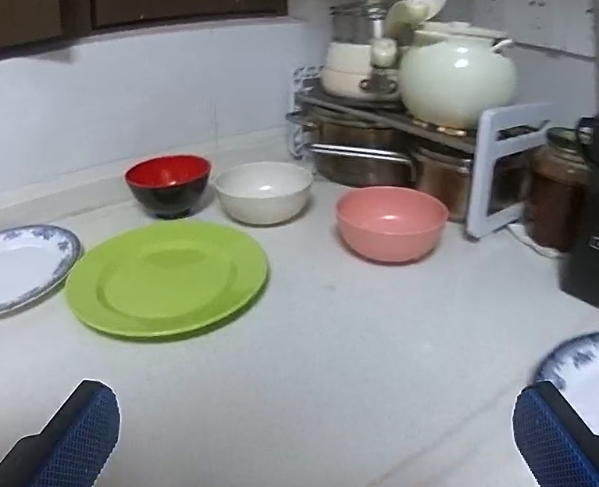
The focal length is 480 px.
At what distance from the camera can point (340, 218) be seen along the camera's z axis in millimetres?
492

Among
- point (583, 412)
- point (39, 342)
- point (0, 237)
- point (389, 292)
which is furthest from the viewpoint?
point (0, 237)

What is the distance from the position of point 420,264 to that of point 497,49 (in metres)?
0.258

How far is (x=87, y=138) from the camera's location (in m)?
0.607

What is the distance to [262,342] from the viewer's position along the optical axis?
0.393m

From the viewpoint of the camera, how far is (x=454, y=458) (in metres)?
0.282

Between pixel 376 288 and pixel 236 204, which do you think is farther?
pixel 236 204

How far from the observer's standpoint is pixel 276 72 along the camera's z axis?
2.398 feet

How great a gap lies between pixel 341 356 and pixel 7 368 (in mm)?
288

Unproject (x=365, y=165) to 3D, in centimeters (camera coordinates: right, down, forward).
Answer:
(9.2, -10.9, 66.5)

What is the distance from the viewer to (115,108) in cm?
61.3

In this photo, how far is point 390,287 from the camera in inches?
18.24

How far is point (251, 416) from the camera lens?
0.323 m

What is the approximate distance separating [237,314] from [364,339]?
11.5 centimetres

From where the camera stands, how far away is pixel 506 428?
30.0 centimetres

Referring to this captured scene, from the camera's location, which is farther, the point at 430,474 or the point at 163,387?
the point at 163,387

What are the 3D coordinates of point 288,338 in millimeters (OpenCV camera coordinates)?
(-9, 80, 399)

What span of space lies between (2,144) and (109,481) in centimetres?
47.6

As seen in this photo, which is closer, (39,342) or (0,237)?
(39,342)

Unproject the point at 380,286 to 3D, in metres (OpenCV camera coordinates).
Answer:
(0.079, 0.042, 0.467)

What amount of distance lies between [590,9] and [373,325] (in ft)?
1.548

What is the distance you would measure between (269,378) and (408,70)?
1.236 feet

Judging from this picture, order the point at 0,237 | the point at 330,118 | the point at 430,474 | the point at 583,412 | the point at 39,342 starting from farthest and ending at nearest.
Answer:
the point at 330,118
the point at 0,237
the point at 39,342
the point at 583,412
the point at 430,474
